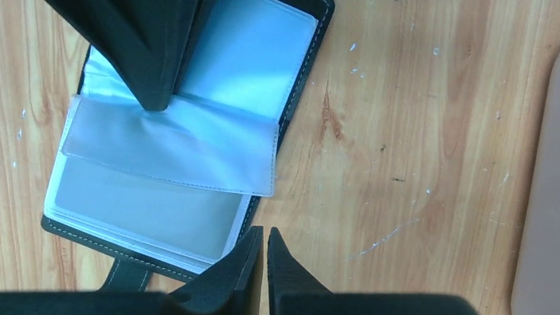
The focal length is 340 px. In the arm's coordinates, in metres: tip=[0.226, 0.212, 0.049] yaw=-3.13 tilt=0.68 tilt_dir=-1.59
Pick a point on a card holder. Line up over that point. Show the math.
Card holder: at (166, 226)
Where the gripper would land: (264, 214)
Error right in the image ≈ -0.048 m
Error up in the image ≈ -0.003 m
Image right, in the arm's axes = (cos(yaw), sin(yaw)) = (cos(-3.13), sin(-3.13)) = (-1.000, -0.012)
Image up, in the arm's axes = (-sin(yaw), cos(yaw)) = (0.012, -1.000)
Move = error right × image right + error up × image up = -0.048 × (-1.000, -0.012) + (-0.003) × (0.012, -1.000) = (0.048, 0.004) m
Target = tip + move = (0.226, 0.212) + (0.048, 0.004) = (0.274, 0.216) m
Length of the move = √(0.048² + 0.004²) = 0.048 m
Lined up to begin with (within 0.02 m)? 0.048 ≥ 0.02, so no
